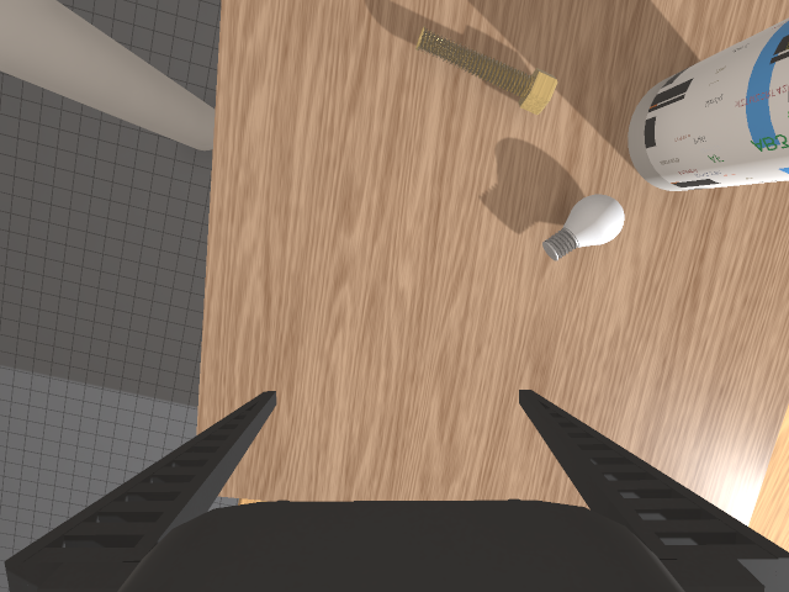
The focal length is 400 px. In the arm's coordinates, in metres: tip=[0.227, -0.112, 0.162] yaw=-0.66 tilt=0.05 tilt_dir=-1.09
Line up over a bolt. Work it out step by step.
Bolt: at (493, 72)
Spot straight below the gripper: (388, 320)
Offset right in the image: about 0.057 m
Offset up in the image: about 0.138 m
Image right, in the arm's axes = (cos(yaw), sin(yaw)) = (cos(-0.66), sin(-0.66)) = (0.790, -0.613)
Image up, in the arm's axes = (-sin(yaw), cos(yaw)) = (0.613, 0.790)
Move = offset right * image right + offset up * image up = 0.057 * (0.790, -0.613) + 0.138 * (0.613, 0.790) = (0.130, 0.074) m
Target = tip + move = (0.227, -0.112) + (0.130, 0.074) = (0.357, -0.038) m
Length of the move = sqrt(0.130^2 + 0.074^2) = 0.150 m
Lined up before moving (within 0.02 m)? 0.150 >= 0.02, so no
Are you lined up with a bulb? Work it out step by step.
Bulb: at (587, 226)
Spot straight below the gripper: (388, 320)
Offset right in the image: about 0.108 m
Offset up in the image: about 0.057 m
Image right, in the arm's axes = (cos(yaw), sin(yaw)) = (cos(-0.66), sin(-0.66)) = (0.790, -0.613)
Image up, in the arm's axes = (-sin(yaw), cos(yaw)) = (0.613, 0.790)
Move = offset right * image right + offset up * image up = 0.108 * (0.790, -0.613) + 0.057 * (0.613, 0.790) = (0.120, -0.021) m
Target = tip + move = (0.227, -0.112) + (0.120, -0.021) = (0.347, -0.133) m
Length of the move = sqrt(0.120^2 + (-0.021)^2) = 0.122 m
Lined up (within 0.02 m)? 0.122 >= 0.02, so no
